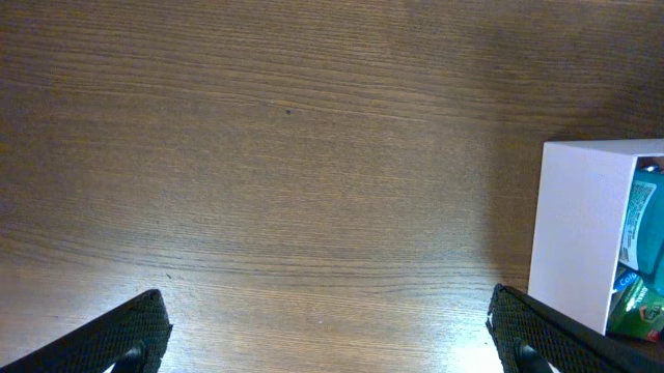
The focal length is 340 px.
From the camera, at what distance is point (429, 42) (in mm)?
281

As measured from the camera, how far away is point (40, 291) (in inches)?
13.32

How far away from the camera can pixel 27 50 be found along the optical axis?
0.947ft

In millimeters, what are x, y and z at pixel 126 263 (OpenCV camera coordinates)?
(-205, 75, 330)

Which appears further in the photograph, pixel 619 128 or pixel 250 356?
pixel 250 356

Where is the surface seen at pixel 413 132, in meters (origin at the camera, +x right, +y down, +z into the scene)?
(0.070, -0.049, 0.297)

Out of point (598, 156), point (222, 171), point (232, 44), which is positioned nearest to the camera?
point (598, 156)

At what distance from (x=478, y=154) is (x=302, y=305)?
22.0 cm

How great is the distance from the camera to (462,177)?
30.5 centimetres

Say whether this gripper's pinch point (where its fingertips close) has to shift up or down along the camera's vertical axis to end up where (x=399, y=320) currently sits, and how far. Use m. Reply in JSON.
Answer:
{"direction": "down", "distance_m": 0.100}

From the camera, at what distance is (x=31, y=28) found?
0.28 m

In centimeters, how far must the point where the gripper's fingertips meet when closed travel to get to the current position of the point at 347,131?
22.0

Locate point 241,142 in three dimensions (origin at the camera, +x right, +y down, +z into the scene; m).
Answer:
(-0.083, -0.040, 0.302)

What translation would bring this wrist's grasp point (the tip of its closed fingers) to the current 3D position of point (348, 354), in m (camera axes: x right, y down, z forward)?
(0.016, 0.140, 0.251)

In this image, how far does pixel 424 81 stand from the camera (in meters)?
0.29

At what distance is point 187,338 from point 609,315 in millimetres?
407

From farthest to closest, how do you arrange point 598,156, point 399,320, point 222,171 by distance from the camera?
1. point 399,320
2. point 222,171
3. point 598,156

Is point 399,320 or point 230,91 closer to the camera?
point 230,91

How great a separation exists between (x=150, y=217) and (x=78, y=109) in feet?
0.38

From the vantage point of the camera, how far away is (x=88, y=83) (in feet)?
0.96

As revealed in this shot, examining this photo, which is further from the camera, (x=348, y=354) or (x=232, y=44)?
(x=348, y=354)

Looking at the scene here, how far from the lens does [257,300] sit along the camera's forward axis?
1.100ft

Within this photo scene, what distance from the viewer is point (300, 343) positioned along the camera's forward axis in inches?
13.57

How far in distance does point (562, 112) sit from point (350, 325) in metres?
0.28

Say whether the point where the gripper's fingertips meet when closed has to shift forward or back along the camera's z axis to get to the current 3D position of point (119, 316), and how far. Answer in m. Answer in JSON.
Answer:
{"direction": "back", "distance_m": 0.020}

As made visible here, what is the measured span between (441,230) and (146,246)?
28.3cm

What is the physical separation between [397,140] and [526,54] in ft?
0.42
